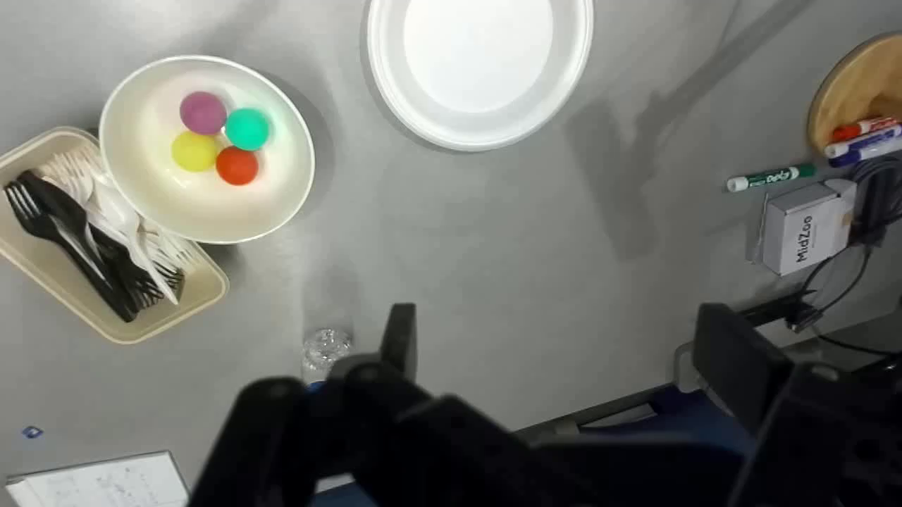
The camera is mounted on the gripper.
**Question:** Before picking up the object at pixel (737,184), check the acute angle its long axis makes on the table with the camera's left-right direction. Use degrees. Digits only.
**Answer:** 8

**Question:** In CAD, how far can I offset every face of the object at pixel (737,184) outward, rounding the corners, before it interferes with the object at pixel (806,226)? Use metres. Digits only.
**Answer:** 0.020

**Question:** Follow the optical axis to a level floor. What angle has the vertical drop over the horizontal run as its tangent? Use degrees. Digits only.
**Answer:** 57

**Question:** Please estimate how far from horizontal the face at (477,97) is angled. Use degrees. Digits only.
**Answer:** 1

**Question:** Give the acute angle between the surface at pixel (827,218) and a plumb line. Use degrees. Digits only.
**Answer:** 89

